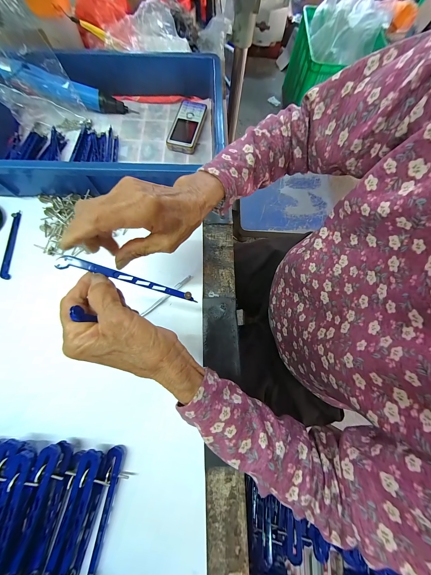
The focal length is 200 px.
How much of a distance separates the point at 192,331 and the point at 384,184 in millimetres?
265

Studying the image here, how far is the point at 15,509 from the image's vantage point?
20.0cm

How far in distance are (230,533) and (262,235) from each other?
1.024 meters

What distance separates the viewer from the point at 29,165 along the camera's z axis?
0.958 ft

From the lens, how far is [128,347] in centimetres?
14.3

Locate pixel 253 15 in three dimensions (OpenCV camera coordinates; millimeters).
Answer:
(92, -667, 489)

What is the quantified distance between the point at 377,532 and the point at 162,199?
0.982ft

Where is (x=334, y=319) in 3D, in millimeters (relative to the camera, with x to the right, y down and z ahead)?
(140, 38, 229)

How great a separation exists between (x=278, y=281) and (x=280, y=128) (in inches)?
8.23

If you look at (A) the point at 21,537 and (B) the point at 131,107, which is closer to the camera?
(A) the point at 21,537

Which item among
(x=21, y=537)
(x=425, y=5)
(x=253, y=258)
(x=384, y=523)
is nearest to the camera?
(x=384, y=523)

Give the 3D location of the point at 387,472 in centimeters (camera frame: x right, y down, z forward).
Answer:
(12.8, 13.8, 14.5)

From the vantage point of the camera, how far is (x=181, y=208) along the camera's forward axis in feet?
0.604

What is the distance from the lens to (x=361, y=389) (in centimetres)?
18.1

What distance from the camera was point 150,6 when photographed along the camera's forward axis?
0.400 metres

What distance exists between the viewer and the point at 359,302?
0.206 metres

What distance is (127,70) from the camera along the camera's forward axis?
408mm

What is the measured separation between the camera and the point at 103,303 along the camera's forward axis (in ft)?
0.482

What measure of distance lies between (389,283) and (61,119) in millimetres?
626

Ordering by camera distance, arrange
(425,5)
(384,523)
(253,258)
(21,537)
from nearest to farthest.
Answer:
(384,523) < (21,537) < (253,258) < (425,5)

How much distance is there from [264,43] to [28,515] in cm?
301.0

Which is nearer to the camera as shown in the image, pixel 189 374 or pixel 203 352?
pixel 189 374

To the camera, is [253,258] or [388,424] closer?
[388,424]
